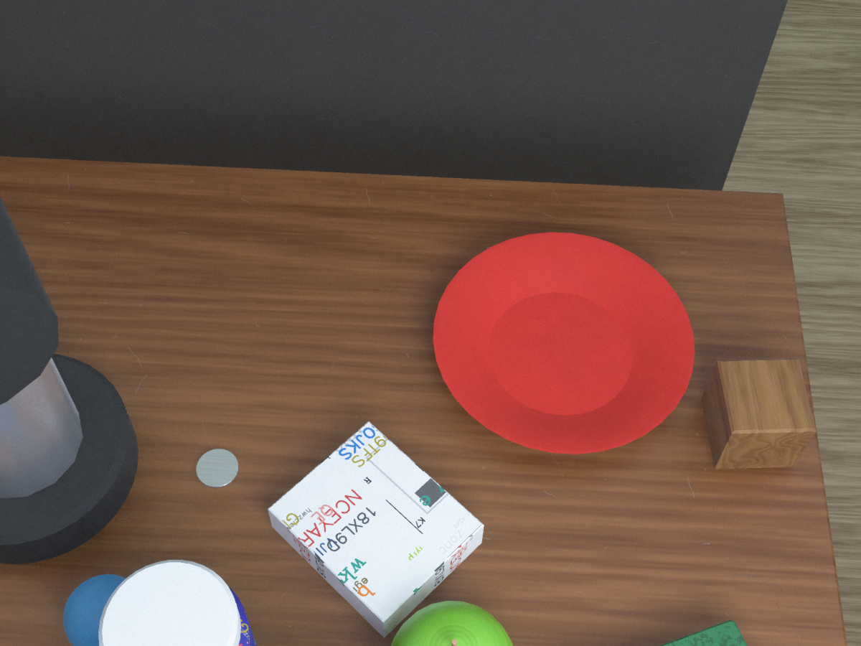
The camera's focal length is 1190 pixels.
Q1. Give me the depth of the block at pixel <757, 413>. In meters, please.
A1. 0.660 m

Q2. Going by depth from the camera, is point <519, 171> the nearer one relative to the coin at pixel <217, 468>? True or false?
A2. False

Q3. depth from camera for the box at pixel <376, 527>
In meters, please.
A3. 0.642 m

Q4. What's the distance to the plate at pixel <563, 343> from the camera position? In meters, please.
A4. 0.734 m

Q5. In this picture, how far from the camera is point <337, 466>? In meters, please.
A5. 0.661 m

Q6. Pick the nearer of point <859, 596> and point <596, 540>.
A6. Point <596, 540>

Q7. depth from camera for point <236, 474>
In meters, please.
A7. 0.685 m

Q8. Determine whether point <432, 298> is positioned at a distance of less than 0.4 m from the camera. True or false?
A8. False

